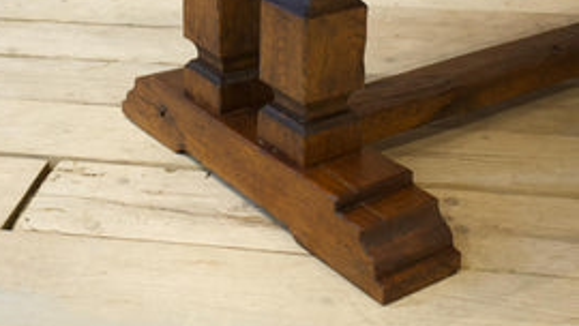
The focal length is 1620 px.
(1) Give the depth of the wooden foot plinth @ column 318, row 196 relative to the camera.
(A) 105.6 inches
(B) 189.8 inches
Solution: (A) 105.6 inches
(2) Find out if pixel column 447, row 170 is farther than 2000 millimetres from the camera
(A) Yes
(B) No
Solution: (A) Yes
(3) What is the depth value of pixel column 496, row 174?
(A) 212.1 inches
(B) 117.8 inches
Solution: (B) 117.8 inches
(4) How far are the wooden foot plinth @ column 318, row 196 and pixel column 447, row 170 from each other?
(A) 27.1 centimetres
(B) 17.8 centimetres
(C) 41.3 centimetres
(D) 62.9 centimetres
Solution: (C) 41.3 centimetres
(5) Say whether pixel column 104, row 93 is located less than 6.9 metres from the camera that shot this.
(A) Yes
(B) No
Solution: (A) Yes
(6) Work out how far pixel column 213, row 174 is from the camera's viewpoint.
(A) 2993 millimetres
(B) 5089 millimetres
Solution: (A) 2993 millimetres
